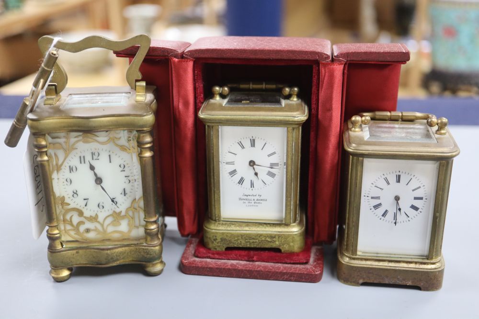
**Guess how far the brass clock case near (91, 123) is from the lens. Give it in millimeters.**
The brass clock case near (91, 123) sits about 494 mm away.

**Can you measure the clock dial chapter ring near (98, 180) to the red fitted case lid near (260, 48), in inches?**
Around 5.0 in, point to point.

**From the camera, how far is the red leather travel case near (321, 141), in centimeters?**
Maybe 52.9 cm.

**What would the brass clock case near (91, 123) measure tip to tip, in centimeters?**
My estimate is 13.7 cm.

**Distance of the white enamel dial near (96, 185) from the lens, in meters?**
It's about 0.517 m away.

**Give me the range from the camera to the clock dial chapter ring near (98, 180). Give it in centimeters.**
51.5 cm from the camera.

